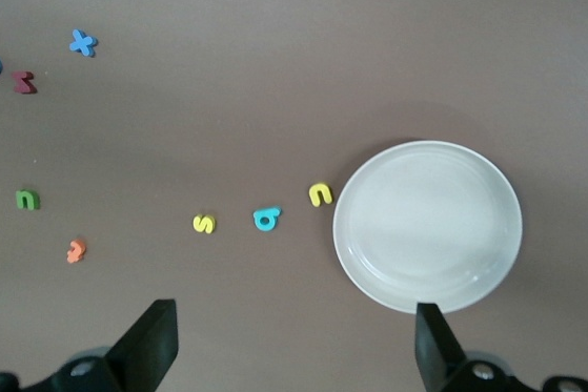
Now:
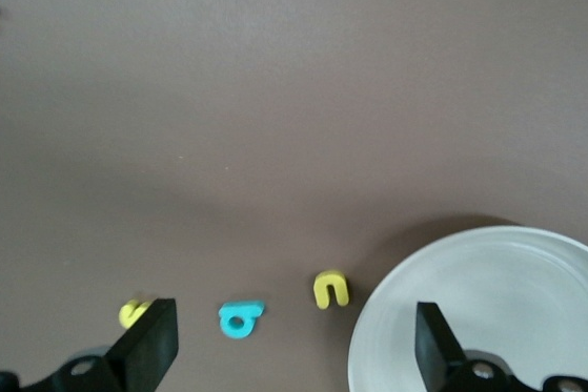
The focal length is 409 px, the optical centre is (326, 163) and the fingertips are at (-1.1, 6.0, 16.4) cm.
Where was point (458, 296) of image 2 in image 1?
[398, 191]
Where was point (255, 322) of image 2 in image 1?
[276, 219]
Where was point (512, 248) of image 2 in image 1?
[430, 156]
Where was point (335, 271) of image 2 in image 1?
[321, 182]
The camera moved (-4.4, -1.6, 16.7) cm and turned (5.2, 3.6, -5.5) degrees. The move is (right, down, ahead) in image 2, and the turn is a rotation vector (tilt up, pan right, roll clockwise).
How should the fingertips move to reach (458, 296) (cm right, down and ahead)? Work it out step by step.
In image 1: (398, 191)
Lens distortion: small
Corrected for the turn = (398, 191) rotated by (-5.2, -3.6, 5.5) degrees = (368, 234)
Disparity in x = 368 - 458 = -90 px
Pixels from centre = 368 - 326 = 42 px
Depth = (focal length * move right - pixels from centre * move ahead) / disparity = (409 * (-4.4) - 42 * 16.7) / (-90) = (-1799.6 - 701.4) / (-90) = -2501 / (-90) = 27.8 cm
Right of the camera: about 9.0 cm
Down from the camera: about 9.2 cm
Offset = (right, down, depth) - fingertips = (9.0, 9.2, 27.8) - (-1.1, 6.0, 16.4) = (10.1, 3.2, 11.4) cm
Between the fingers? no
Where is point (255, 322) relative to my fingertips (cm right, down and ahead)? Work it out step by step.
In image 1: (276, 219)
Lens distortion: small
Corrected for the turn = (276, 219) rotated by (-5.2, -3.6, 5.5) degrees = (242, 252)
Disparity in y = 252 - 322 = -70 px
Pixels from centre = 252 - 163 = 89 px
Depth = (focal length * move down - pixels from centre * move ahead) / disparity = (409 * (-1.6) - 89 * 16.7) / (-70) = (-654.4 - 1486.3) / (-70) = -2140.7 / (-70) = 30.6 cm
Right of the camera = (x - centre x) * depth / focal length = (255 - 326) * 30.6 / 409 = -5.3 cm
Down from the camera = (y - centre y) * depth / focal length = (322 - 163) * 30.6 / 409 = 11.9 cm
Offset = (right, down, depth) - fingertips = (-5.3, 11.9, 30.6) - (-1.1, 6.0, 16.4) = (-4.2, 5.9, 14.2) cm
Between the fingers? no
